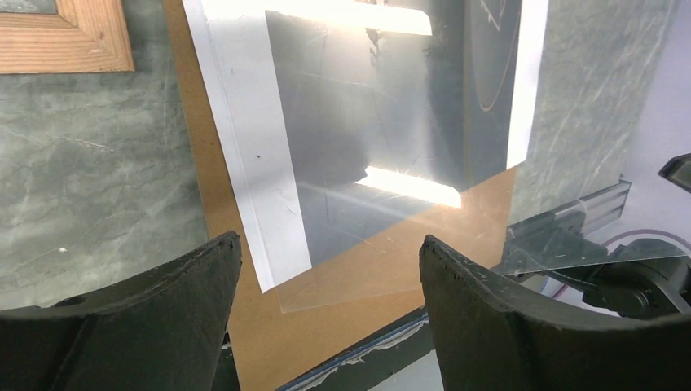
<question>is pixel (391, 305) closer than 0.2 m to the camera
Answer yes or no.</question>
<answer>No</answer>
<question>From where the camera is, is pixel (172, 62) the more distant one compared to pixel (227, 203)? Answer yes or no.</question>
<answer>No</answer>
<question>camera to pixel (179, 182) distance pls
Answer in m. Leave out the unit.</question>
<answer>0.180</answer>
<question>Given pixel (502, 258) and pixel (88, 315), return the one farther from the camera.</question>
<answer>pixel (502, 258)</answer>
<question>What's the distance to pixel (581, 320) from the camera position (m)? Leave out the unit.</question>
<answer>0.062</answer>
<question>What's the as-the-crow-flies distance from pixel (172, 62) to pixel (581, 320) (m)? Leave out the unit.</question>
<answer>0.178</answer>
